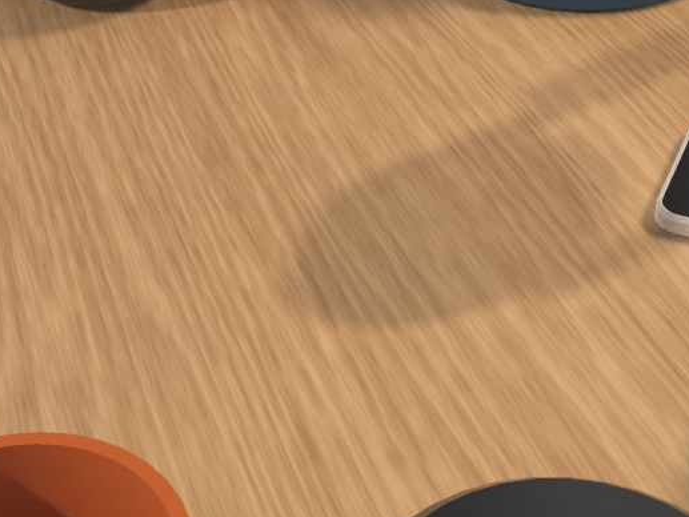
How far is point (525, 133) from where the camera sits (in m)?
0.514

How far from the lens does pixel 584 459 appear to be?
15.00 inches

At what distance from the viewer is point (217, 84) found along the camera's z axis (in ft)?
1.816

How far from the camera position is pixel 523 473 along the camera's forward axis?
0.378 meters

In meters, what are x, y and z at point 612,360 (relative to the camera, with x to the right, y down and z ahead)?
(0.083, 0.032, 0.413)

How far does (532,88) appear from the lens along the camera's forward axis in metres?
0.540

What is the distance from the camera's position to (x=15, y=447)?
0.241m

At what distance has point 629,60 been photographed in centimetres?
55.3

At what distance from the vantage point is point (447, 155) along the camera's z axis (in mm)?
505

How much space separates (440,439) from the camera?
0.390 metres
